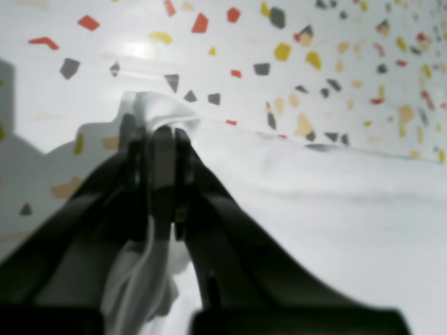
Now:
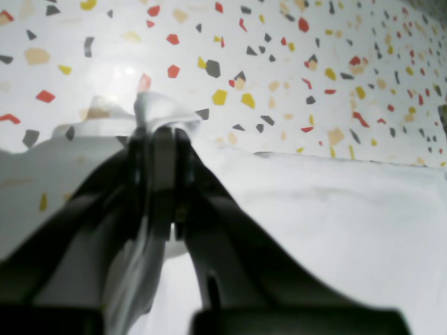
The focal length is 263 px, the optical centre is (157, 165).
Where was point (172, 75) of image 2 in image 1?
[231, 20]
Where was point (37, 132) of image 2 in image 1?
[77, 62]
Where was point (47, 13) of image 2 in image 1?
out of view
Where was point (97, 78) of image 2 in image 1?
[148, 10]
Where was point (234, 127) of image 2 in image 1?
[296, 87]
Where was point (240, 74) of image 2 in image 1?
[307, 29]
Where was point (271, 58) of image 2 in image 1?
[343, 15]
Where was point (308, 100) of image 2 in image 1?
[379, 69]
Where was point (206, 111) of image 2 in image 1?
[266, 66]
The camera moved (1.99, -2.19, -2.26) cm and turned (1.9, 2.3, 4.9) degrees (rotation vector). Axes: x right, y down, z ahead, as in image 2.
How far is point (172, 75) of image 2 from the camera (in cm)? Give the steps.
Same point in image 1: (231, 20)
Lens distortion: small
Without the rotation = (231, 20) rotated by (-1.9, -2.3, -4.9) degrees = (207, 27)
Disparity in y = 27 - 75 = -48 px
Pixels from centre = 27 - 165 = -138 px
Depth = (focal length · move down - pixels from centre · move ahead) / disparity = (263 · (-2.19) - (-138) · (-2.26)) / (-48) = (-575.97 - 311.88) / (-48) = -887.85 / (-48) = 18.5 cm
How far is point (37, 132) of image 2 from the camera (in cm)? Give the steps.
Same point in image 1: (77, 62)
Lens distortion: small
Without the rotation = (77, 62) rotated by (-1.9, -2.3, -4.9) degrees = (58, 78)
Disparity in y = 78 - 132 = -54 px
Pixels from centre = 78 - 165 = -87 px
Depth = (focal length · move down - pixels from centre · move ahead) / disparity = (263 · (-2.19) - (-87) · (-2.26)) / (-54) = (-575.97 - 196.62) / (-54) = -772.59 / (-54) = 14.3 cm
